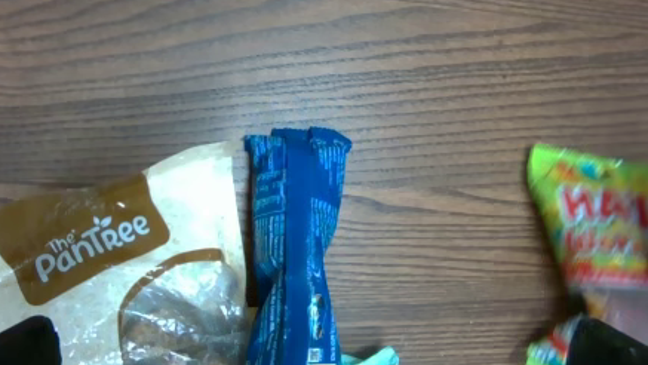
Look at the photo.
fingertips to the beige snack pouch @ <114, 257> (m)	0.160
